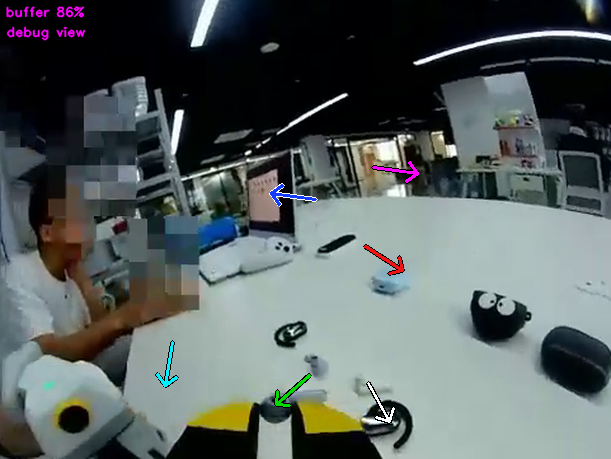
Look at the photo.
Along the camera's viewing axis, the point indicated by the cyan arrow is 24.7 centimeters out.
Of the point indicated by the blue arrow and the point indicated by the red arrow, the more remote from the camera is the point indicated by the blue arrow.
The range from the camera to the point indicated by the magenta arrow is 523.7 centimeters.
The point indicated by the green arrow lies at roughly 10.2 centimeters from the camera.
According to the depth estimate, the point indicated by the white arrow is 15.3 centimeters from the camera.
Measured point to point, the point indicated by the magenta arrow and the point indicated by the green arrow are 580.1 centimeters apart.
